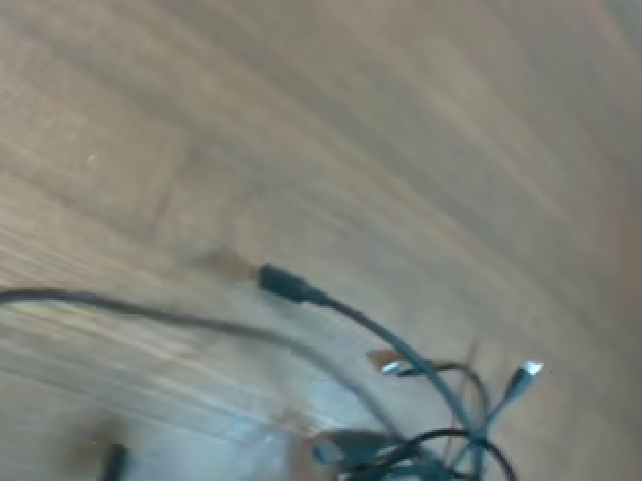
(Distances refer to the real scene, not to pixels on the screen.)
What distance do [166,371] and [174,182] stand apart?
0.266ft

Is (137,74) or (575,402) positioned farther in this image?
(575,402)

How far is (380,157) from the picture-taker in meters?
0.370

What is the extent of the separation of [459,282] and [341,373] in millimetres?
111

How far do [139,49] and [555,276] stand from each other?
0.343 meters

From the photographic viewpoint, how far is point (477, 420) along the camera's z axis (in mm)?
428

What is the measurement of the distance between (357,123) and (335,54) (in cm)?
3.7

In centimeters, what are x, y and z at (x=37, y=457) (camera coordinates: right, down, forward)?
(-10.7, 8.2, 23.4)

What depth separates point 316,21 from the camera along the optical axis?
0.341m

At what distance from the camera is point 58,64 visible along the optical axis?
246 millimetres

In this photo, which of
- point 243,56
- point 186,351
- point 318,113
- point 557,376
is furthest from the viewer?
point 557,376

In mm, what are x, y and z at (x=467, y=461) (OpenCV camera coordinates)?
(90, 138, 419)

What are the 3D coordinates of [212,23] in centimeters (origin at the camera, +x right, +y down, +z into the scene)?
(-4.9, -9.6, 29.7)

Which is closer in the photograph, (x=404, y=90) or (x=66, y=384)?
(x=66, y=384)

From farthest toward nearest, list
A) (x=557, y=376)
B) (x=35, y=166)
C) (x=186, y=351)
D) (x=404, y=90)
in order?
(x=557, y=376)
(x=404, y=90)
(x=186, y=351)
(x=35, y=166)

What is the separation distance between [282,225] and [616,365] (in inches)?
14.25

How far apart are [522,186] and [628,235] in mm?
159

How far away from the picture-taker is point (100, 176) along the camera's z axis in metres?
0.257

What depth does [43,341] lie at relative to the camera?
23.8 cm

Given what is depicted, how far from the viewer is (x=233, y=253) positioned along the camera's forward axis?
11.84 inches

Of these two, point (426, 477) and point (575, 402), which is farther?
point (575, 402)

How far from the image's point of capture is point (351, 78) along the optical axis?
0.357 metres

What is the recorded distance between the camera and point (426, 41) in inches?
15.75
